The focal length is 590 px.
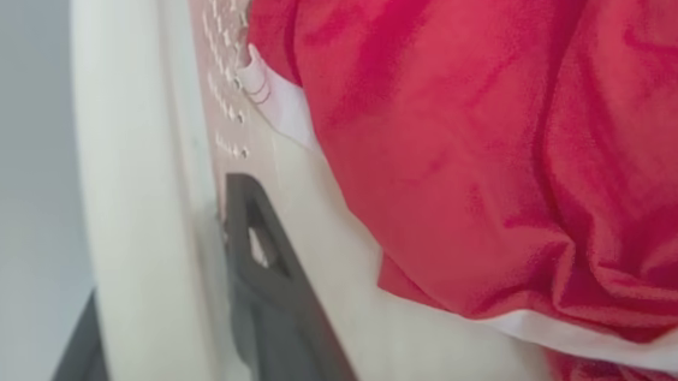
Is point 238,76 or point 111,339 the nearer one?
point 111,339

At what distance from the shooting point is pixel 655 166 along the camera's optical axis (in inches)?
7.14

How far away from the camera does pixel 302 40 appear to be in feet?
0.64

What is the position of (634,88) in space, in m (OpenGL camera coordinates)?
(0.080, 0.029, -0.180)

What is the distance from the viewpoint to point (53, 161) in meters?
0.21

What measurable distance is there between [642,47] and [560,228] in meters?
0.06

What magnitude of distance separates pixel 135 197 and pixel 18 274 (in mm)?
188

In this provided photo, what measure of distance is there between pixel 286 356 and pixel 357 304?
6.05 inches

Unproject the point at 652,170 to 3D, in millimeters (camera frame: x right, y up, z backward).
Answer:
(84, 7, -182)

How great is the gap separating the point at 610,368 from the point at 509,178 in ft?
0.19

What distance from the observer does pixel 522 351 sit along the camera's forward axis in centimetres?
21.6

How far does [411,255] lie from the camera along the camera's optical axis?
0.20 m

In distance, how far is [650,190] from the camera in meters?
0.18

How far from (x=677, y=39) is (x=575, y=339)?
0.288ft

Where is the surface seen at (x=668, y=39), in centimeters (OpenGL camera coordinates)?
(8.8, 4.2, -17.5)

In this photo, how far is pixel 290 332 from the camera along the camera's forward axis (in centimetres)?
6.4

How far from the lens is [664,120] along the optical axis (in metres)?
0.18

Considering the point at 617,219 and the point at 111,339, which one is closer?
the point at 111,339

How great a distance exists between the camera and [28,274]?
0.21 meters

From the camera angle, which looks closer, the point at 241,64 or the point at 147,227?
the point at 147,227
